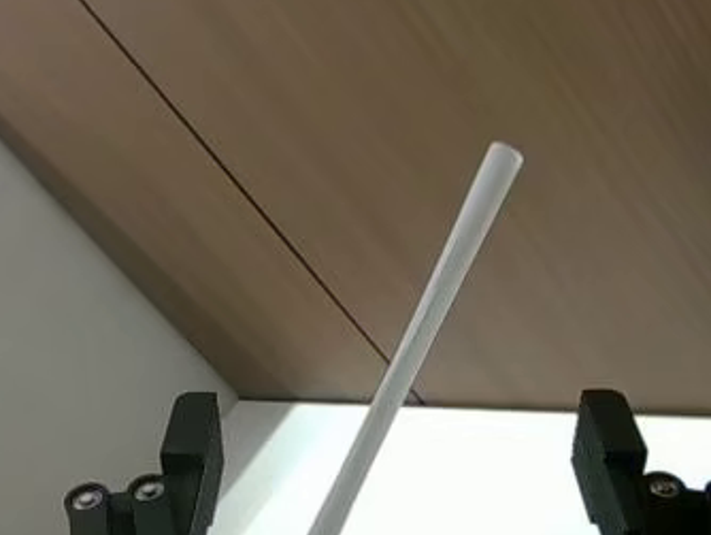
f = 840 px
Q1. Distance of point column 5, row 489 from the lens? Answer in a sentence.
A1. The distance between the lens and point column 5, row 489 is 91.5 centimeters.

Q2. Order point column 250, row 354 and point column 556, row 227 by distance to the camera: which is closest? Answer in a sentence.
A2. Between point column 250, row 354 and point column 556, row 227, the one closer to the camera is point column 556, row 227.

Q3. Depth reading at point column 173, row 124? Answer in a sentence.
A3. In this image, the depth of point column 173, row 124 is roughly 63.4 centimeters.

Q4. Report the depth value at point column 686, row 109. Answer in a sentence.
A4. From the lens, point column 686, row 109 is about 34.7 centimeters away.

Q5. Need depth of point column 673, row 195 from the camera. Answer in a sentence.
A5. Along the camera's viewing axis, point column 673, row 195 is 38.1 centimeters out.

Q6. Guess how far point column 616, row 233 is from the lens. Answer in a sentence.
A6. From the lens, point column 616, row 233 is about 41.7 centimeters away.

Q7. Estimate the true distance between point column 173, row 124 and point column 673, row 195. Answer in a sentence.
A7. The segment joining point column 173, row 124 and point column 673, row 195 has a length of 38.5 centimeters.

